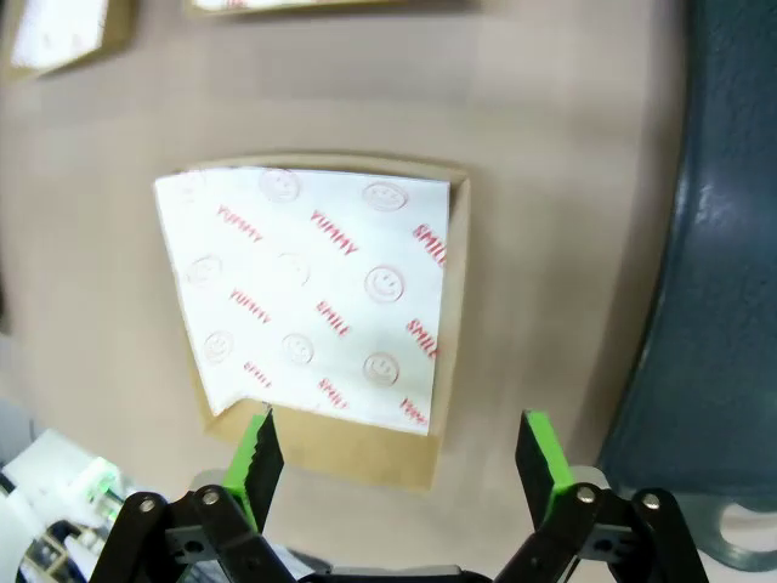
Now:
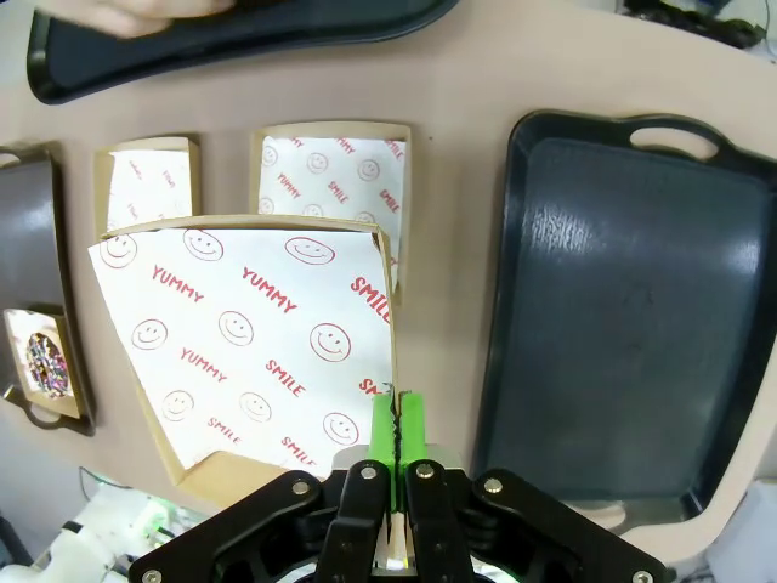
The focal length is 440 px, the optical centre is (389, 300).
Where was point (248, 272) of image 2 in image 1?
moved
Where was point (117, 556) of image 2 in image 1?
[48, 524]
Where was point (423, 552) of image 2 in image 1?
on the gripper
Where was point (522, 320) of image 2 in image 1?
[723, 88]
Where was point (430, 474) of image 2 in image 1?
on the gripper
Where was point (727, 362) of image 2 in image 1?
out of view
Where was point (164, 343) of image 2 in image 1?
moved
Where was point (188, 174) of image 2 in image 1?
out of view
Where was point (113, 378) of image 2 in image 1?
[12, 254]
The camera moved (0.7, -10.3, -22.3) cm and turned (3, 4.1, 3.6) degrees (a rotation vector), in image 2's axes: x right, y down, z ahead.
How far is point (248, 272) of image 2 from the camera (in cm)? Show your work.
In image 1: it moved, so can't triangulate
Depth by eye ≈ 16.0 cm
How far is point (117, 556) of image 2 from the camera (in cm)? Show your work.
In image 1: (48, 524)
Lens distortion: too large to triangulate
Depth by eye ≈ 61.3 cm
